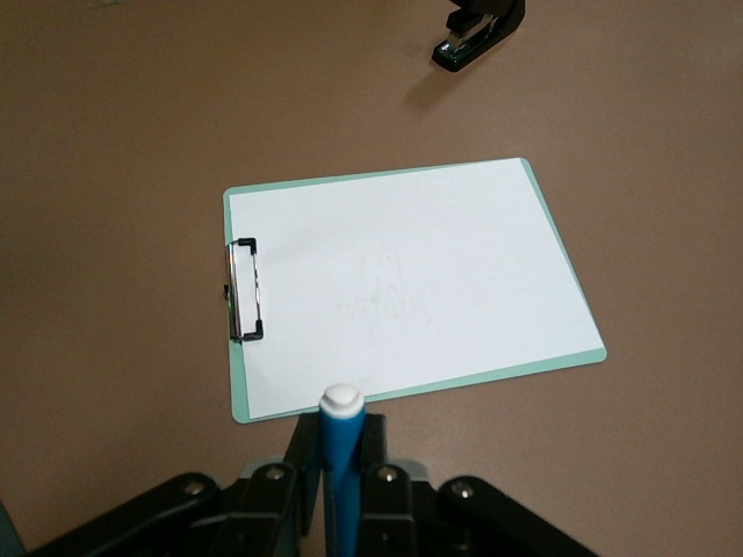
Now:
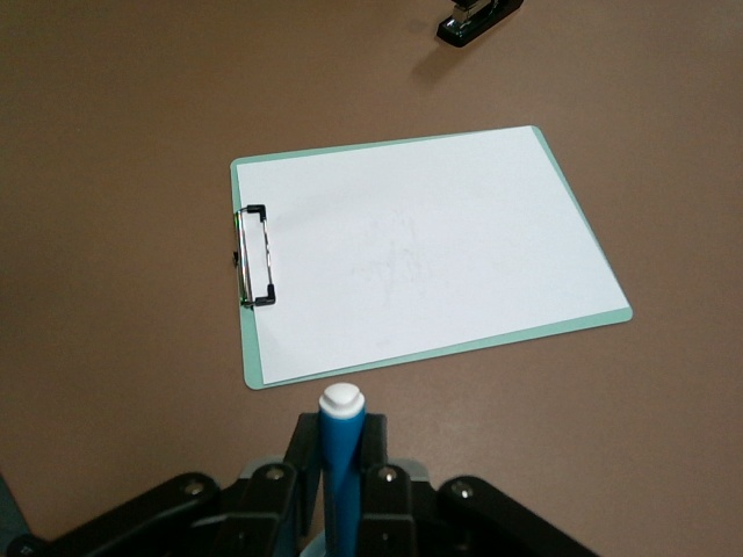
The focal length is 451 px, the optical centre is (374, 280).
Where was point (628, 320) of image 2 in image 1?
[602, 361]
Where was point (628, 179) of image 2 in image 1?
[612, 215]
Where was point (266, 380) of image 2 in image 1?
[252, 414]
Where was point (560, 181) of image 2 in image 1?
[545, 217]
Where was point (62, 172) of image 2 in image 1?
[59, 198]
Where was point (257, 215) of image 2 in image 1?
[247, 248]
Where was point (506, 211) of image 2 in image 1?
[491, 247]
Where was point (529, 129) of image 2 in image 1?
[518, 161]
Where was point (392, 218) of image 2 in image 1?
[379, 253]
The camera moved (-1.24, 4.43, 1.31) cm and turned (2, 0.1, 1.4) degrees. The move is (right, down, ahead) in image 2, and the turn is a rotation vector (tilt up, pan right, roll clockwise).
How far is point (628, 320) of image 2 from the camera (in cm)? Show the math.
Match in image 1: (602, 361)
Lens distortion: small
Without the rotation = (602, 361) rotated by (-2, -0.1, -1.4) degrees = (605, 372)
Shift in y = 372 - 320 = 52 px
Pixels from centre = 372 - 280 = 92 px
Depth = (focal length * move down - pixels from centre * move ahead) / shift = (451 * 4.43 - 92 * 1.31) / 52 = (1997.93 - 120.52) / 52 = 1877.41 / 52 = 36.1 cm
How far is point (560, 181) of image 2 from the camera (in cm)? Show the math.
Match in image 1: (545, 217)
Lens distortion: small
Without the rotation = (545, 217) rotated by (-2, -0.1, -1.4) degrees = (542, 229)
Shift in y = 229 - 181 = 48 px
Pixels from centre = 229 - 280 = -51 px
Depth = (focal length * move down - pixels from centre * move ahead) / shift = (451 * 4.43 - (-51) * 1.31) / 48 = (1997.93 - (-66.81)) / 48 = 2064.74 / 48 = 43.0 cm
